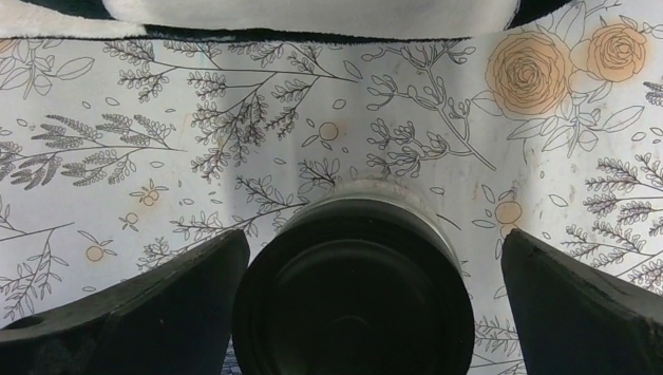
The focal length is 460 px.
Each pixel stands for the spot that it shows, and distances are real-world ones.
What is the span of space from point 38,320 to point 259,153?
0.475 ft

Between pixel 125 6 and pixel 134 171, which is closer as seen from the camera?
pixel 125 6

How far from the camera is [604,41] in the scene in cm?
19.6

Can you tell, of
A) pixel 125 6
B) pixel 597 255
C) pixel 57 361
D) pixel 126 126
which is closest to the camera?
pixel 57 361

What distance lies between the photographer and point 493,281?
0.22 meters

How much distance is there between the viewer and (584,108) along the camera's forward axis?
0.20 meters

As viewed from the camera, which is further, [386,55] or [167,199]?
[167,199]

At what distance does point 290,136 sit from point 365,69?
4.8 cm

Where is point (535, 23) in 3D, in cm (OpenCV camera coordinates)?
(9.3, -7.5, 19.9)

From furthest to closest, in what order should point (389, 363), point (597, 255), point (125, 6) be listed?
point (597, 255), point (125, 6), point (389, 363)

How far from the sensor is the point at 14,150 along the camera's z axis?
0.789ft

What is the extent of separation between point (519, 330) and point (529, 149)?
0.350 feet

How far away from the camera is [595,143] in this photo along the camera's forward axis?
202 millimetres

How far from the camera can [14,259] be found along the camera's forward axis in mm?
248

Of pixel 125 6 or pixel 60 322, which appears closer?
pixel 60 322

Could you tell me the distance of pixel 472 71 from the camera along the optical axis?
8.10 inches

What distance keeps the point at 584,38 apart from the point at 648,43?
2.9cm

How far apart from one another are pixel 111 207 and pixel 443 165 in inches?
6.51

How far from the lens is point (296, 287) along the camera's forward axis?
11.5cm

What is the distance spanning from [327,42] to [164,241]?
126 millimetres

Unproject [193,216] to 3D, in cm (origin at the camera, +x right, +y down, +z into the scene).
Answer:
(-6.7, 1.4, 23.2)

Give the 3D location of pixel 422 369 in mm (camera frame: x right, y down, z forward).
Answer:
(23, 45, 112)

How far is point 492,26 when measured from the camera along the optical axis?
0.17 meters
